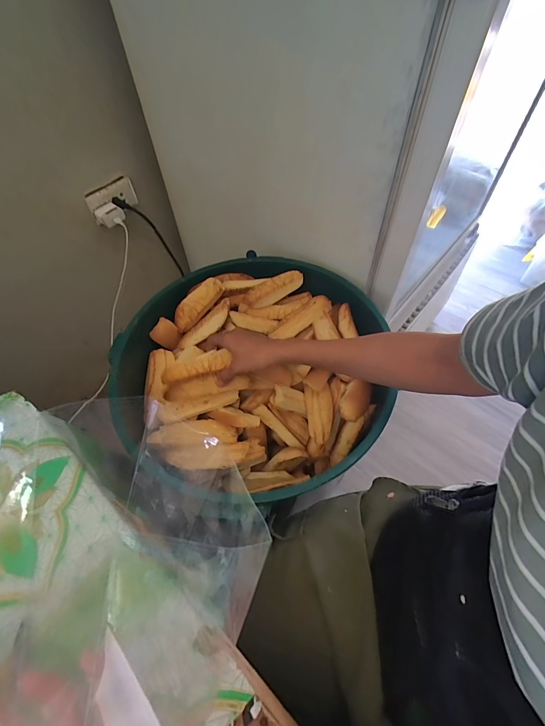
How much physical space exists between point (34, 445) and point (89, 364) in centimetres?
70.1

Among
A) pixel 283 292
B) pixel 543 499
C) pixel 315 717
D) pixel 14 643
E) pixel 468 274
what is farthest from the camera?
pixel 468 274

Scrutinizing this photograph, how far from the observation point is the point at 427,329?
122.0 centimetres

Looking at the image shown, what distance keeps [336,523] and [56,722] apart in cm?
28.6

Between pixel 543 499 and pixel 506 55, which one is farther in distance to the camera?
pixel 506 55

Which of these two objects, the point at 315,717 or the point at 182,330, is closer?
the point at 315,717

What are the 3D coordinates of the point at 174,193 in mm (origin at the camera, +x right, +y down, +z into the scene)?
(-239, -414, 826)

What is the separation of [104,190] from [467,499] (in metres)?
0.902

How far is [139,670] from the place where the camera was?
0.846 ft

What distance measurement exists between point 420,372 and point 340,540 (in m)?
0.211

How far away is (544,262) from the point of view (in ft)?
3.896

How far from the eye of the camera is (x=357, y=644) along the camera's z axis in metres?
0.329

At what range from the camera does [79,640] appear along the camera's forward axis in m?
0.266

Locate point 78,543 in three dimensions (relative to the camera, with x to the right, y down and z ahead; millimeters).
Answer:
(-179, 167, 314)

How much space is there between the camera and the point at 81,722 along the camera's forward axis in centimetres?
23.0

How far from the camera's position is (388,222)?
1.768 ft

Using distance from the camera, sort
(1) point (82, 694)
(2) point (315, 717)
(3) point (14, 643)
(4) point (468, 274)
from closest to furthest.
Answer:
(1) point (82, 694) < (3) point (14, 643) < (2) point (315, 717) < (4) point (468, 274)

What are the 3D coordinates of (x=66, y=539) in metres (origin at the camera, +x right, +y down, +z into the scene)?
(-0.192, 0.164, 0.316)

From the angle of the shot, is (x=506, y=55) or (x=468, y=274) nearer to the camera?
(x=506, y=55)

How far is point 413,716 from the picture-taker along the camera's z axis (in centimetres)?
28.3

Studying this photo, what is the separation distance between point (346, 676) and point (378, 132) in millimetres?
590

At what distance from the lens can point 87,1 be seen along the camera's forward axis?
1.809ft

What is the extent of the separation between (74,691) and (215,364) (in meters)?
0.392
